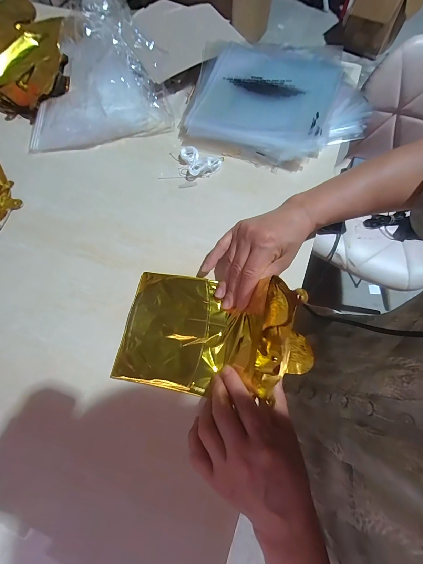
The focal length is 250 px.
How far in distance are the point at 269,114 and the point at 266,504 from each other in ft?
1.62

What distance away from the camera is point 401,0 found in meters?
1.35

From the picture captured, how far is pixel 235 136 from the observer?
392 mm

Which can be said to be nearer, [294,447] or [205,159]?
[294,447]

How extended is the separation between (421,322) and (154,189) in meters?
0.38

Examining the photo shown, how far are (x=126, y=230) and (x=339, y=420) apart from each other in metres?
0.36

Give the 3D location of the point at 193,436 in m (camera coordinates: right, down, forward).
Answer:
(-0.017, 0.149, 0.245)

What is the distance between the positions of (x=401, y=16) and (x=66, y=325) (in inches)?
89.85

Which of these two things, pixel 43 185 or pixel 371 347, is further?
pixel 43 185

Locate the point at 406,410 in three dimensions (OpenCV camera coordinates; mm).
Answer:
(171, 113, 221)

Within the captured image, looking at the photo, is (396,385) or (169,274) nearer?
(396,385)

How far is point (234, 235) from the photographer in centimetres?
30.9

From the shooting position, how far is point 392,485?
0.20 meters

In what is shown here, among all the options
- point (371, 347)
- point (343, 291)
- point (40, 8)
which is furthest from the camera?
point (343, 291)

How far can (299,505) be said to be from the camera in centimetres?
21.9

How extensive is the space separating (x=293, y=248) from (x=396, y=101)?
2.370 feet

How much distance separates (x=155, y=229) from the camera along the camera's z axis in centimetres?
35.9

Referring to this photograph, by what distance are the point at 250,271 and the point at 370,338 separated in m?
0.18

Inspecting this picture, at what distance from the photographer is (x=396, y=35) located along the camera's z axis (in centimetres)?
149.8

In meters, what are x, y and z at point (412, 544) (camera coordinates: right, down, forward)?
(0.135, 0.177, 0.170)

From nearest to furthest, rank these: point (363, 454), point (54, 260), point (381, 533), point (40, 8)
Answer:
point (381, 533) < point (363, 454) < point (54, 260) < point (40, 8)

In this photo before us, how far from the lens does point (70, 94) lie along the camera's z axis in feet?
1.32

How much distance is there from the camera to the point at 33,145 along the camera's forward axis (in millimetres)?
414
